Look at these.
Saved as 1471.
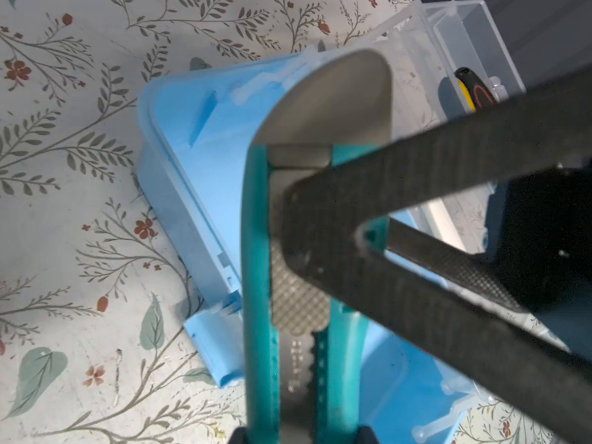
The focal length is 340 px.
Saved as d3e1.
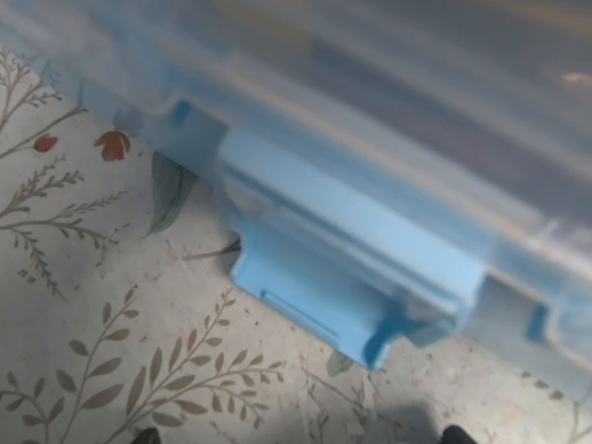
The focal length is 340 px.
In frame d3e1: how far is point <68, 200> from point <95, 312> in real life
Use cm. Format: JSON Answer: {"result_cm": 4}
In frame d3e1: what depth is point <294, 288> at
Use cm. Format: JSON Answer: {"result_cm": 10}
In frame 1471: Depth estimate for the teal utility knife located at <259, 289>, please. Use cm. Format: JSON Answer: {"result_cm": 8}
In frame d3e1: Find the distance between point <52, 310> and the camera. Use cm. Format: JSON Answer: {"result_cm": 11}
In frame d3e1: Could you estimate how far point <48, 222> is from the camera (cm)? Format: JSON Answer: {"result_cm": 12}
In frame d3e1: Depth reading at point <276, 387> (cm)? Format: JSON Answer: {"result_cm": 10}
